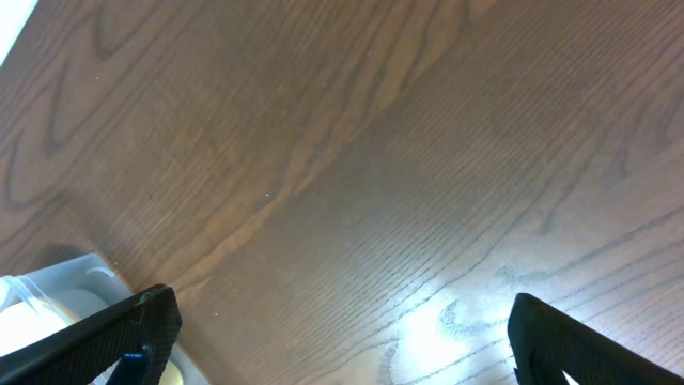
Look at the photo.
Point [201, 73] is how far from the camera?
Answer: ~34.7 cm
depth of point [37, 41]
Answer: ~38.1 cm
Which has more distance from the camera: point [254, 342] or point [378, 173]?
Answer: point [254, 342]
distance camera point [224, 350]
Answer: ~40.4 cm
Check: point [43, 42] nearer than 70 cm to camera?
Answer: yes
